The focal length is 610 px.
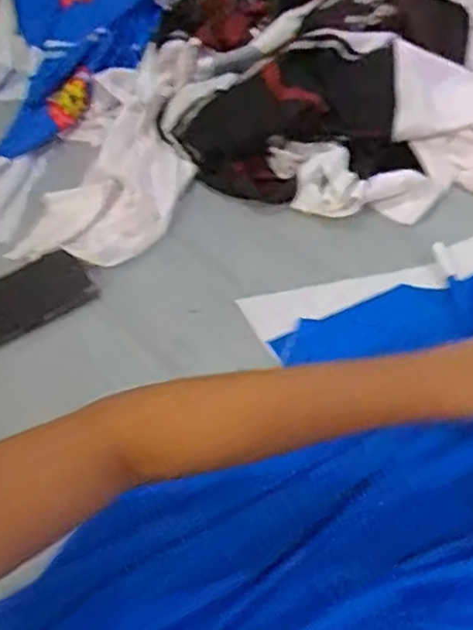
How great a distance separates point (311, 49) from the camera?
68.4 centimetres

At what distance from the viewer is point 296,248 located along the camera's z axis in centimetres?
63.5

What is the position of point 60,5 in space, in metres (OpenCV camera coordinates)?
(-0.233, -0.399, 0.864)

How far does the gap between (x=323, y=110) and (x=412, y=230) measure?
0.163 metres

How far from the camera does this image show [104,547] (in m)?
0.396

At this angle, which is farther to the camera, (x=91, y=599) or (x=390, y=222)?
(x=390, y=222)

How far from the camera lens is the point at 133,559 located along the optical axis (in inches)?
15.33

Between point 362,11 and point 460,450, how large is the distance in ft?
1.766

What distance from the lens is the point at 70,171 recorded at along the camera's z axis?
731 mm

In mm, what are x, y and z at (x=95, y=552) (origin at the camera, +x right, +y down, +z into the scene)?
(-96, 162, 393)

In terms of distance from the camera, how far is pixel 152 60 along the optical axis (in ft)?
2.613

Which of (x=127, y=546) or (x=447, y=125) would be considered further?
(x=447, y=125)

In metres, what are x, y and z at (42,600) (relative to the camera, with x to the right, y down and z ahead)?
(-0.127, 0.186, 0.369)

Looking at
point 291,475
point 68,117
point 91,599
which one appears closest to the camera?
point 91,599

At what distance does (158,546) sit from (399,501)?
166 mm

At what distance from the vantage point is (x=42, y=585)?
37.7 centimetres

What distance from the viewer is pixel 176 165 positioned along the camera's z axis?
69.9 centimetres

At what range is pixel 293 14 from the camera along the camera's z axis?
743mm

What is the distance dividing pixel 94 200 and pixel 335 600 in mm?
486

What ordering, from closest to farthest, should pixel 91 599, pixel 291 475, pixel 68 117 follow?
pixel 91 599 → pixel 291 475 → pixel 68 117

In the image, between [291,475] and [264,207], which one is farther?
[264,207]

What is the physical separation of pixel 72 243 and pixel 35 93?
0.316 metres

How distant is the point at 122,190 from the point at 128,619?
0.459m
